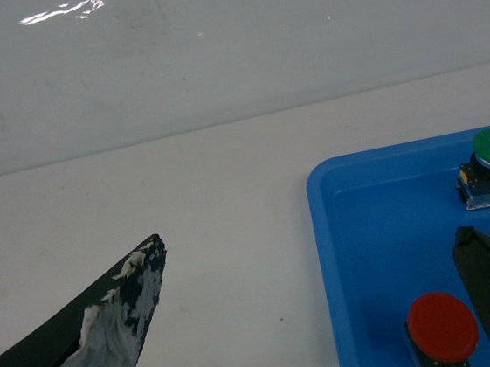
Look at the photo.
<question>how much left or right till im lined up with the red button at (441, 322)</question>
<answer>84 millimetres right</answer>
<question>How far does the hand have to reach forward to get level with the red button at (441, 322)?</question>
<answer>53 millimetres</answer>
